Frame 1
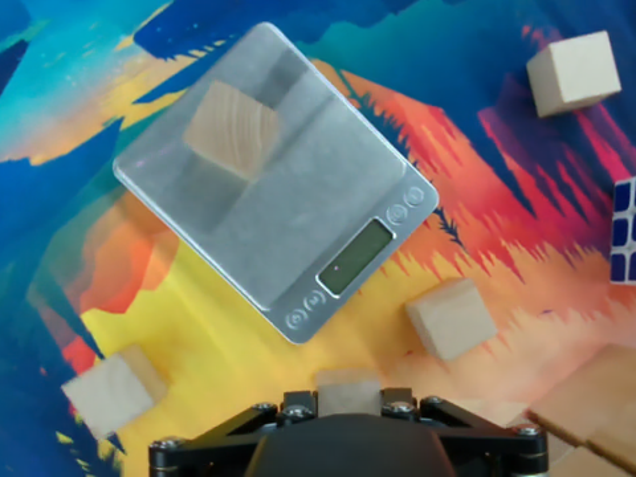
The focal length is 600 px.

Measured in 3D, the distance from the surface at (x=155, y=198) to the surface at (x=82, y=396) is 0.095 metres.
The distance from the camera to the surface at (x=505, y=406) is 0.309 metres.
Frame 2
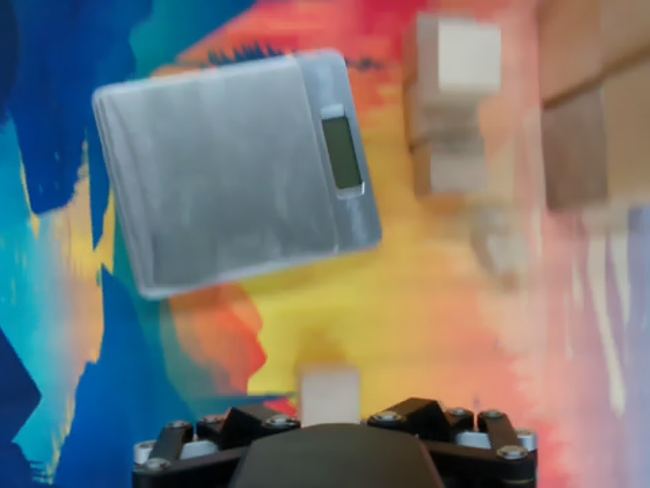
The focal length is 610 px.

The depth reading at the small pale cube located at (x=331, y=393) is 0.295 metres.
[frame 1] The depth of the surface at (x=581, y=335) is 0.312 metres.
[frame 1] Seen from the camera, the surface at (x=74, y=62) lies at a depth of 0.305 metres.
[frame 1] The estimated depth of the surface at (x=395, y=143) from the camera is 0.312 metres.
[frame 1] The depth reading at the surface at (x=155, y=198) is 0.291 metres.
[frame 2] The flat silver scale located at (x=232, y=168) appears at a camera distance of 0.307 metres.
